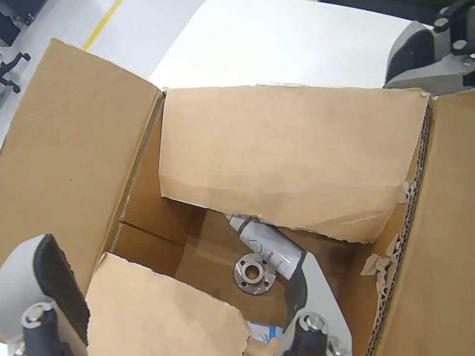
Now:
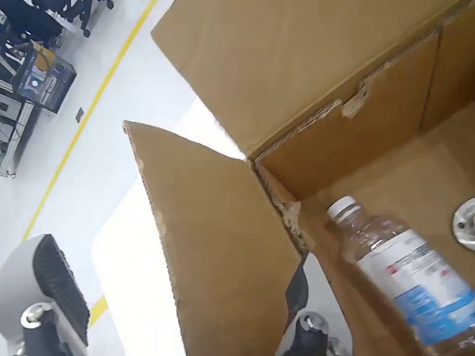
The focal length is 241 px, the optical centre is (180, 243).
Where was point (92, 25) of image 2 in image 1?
[0, 106]
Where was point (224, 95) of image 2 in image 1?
[43, 223]
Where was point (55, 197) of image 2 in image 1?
out of view
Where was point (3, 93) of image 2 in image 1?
out of view
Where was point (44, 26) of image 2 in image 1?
out of view
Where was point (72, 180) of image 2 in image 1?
out of view
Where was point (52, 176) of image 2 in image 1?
out of view
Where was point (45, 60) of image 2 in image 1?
out of view
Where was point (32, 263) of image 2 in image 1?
on the gripper
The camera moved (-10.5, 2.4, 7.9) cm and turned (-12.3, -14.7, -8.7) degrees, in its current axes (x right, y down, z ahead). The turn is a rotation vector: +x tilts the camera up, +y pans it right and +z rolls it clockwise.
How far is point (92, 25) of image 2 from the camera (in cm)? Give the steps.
Same point in image 1: (0, 106)
Lens distortion: too large to triangulate
Depth ≈ 214.3 cm
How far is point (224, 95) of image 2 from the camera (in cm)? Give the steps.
Same point in image 1: (43, 223)
Lens distortion: small
Without the rotation = (43, 223) rotated by (12.3, 14.7, 8.7) degrees = (119, 159)
Shift in x = 119 - 224 = -105 px
Pixels from centre = 119 - 180 = -61 px
Depth = (focal length × move right - pixels from centre × move ahead) / shift = (241 × (-10.5) - (-61) × 7.9) / (-105) = (-2530.5 - (-481.9)) / (-105) = -2048.6 / (-105) = 19.5 cm
